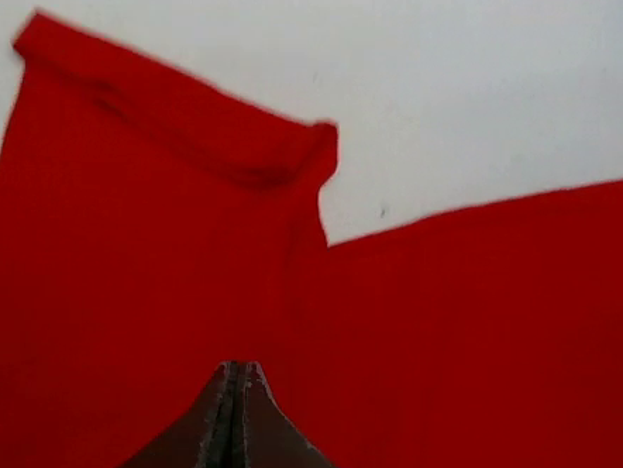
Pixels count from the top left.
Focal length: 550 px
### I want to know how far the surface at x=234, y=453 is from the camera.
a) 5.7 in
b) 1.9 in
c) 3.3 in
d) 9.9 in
c

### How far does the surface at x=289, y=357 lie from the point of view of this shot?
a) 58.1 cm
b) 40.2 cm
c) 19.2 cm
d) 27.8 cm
d

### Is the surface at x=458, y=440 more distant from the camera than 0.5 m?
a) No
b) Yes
a

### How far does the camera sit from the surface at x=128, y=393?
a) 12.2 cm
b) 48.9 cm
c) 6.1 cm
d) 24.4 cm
d

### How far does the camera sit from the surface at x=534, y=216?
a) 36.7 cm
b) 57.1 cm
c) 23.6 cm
a

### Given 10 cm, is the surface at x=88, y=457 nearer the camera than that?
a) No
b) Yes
a

